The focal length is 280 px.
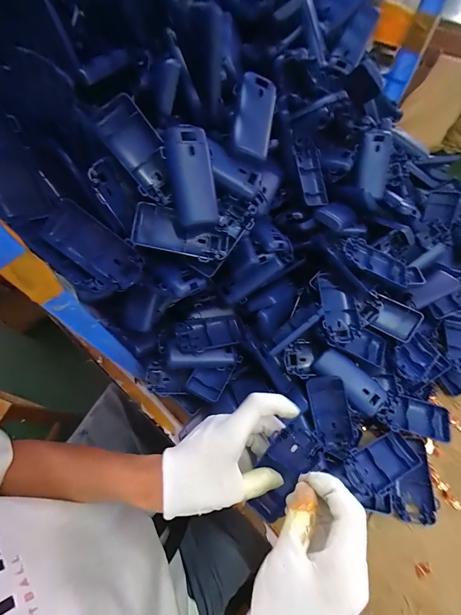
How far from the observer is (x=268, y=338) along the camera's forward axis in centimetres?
39.0

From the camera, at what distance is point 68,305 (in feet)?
0.74

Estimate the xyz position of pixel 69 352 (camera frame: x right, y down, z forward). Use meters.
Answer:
(-0.896, 0.250, 1.572)

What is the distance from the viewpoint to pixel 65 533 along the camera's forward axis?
0.27 meters

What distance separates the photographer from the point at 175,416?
415 mm

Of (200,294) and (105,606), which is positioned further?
(200,294)

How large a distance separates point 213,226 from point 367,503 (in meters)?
0.38

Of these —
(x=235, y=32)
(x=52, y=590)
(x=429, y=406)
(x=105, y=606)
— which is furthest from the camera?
(x=429, y=406)

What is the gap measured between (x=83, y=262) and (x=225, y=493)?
0.826ft

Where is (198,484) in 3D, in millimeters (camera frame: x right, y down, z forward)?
(-28, 156, 250)

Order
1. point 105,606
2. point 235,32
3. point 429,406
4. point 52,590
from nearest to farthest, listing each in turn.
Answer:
point 52,590 < point 105,606 < point 235,32 < point 429,406

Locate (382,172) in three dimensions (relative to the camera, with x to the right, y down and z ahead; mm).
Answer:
(218, -194, 408)

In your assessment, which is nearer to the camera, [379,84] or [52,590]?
[52,590]

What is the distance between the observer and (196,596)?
1.356 feet

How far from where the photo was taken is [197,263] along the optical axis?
11.82 inches

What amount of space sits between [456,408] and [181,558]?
45.7cm

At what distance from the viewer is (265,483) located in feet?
0.89

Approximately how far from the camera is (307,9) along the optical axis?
342 mm

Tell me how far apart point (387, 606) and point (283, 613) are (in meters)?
0.21

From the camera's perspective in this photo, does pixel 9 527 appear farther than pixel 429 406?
No

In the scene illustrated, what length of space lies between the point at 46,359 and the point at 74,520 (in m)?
1.53

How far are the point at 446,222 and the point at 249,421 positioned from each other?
0.45 metres

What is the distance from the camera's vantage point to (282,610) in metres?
0.20
